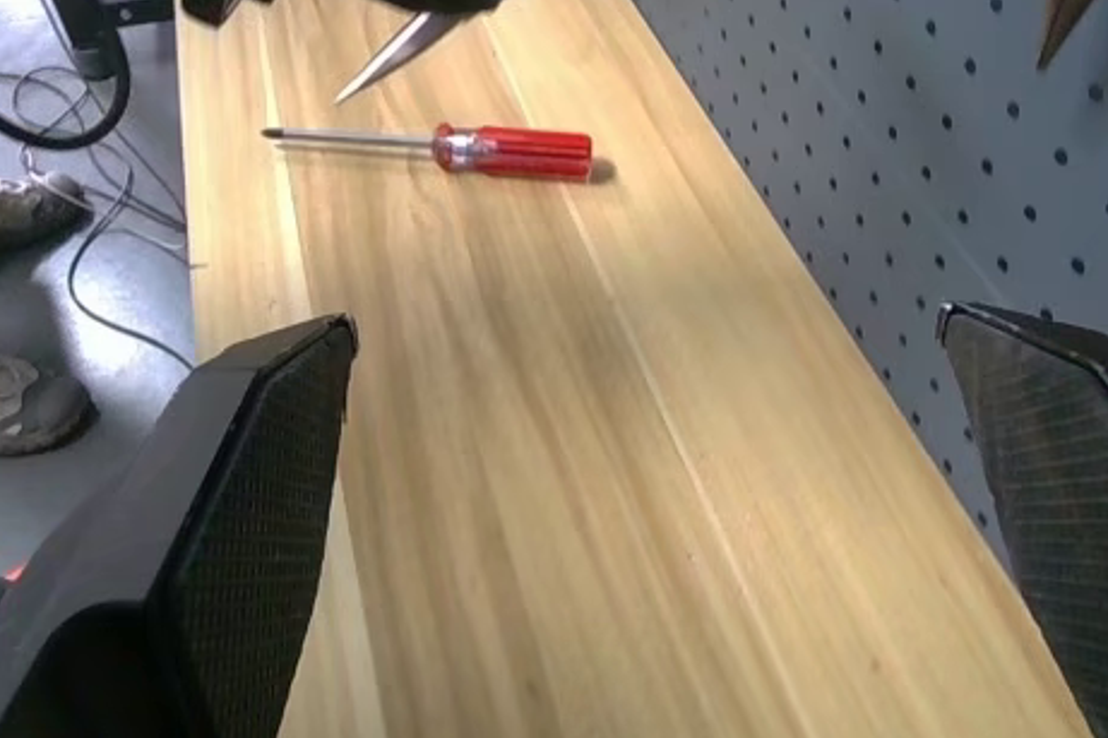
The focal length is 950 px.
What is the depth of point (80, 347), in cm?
113.8
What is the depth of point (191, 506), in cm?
6.5
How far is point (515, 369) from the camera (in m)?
0.423
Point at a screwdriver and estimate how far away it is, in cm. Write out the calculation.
Position in the image: (503, 152)
Edge pixels: (263, 131), (591, 159)
Size in the image = √((591 − 263)² + (159 − 131)²) = 329 px
Real size ≈ 18.2 cm
Distance from the camera = focal length × real size / size in the image = 950 × 18.2 / 329 = 52.6 cm
